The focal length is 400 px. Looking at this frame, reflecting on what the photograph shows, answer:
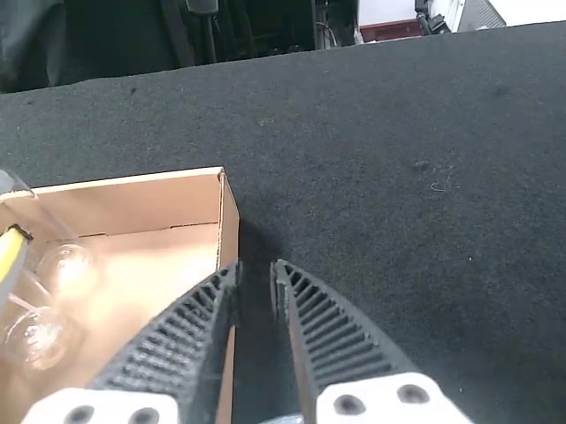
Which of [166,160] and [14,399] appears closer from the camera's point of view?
[14,399]

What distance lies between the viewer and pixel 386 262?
24.6cm

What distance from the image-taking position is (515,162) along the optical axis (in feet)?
0.906

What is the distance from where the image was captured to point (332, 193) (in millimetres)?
284

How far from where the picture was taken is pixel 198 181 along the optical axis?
24.7 centimetres

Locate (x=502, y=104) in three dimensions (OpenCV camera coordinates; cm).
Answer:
(17.2, -7.9, 30.9)

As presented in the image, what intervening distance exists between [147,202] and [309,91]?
0.176m

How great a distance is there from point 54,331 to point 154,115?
20.4 cm

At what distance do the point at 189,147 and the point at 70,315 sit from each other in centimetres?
15.5

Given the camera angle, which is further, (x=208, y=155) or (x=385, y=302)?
(x=208, y=155)

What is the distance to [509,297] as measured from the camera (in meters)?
0.224

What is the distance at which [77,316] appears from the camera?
0.254 metres

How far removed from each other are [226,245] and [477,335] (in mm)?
144

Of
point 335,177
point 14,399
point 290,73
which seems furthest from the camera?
point 290,73

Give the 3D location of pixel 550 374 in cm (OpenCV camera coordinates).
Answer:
(13.5, 8.3, 19.8)

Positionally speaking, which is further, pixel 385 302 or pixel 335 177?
pixel 335 177

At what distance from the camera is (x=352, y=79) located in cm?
35.5

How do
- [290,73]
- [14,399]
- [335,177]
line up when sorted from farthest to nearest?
1. [290,73]
2. [335,177]
3. [14,399]

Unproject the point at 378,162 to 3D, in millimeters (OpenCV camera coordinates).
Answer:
(74, -33, 294)

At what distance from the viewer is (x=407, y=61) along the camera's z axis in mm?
358

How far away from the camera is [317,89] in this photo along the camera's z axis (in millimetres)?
354

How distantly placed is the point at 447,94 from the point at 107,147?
0.952 feet

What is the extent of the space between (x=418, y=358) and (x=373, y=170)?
13.2 cm
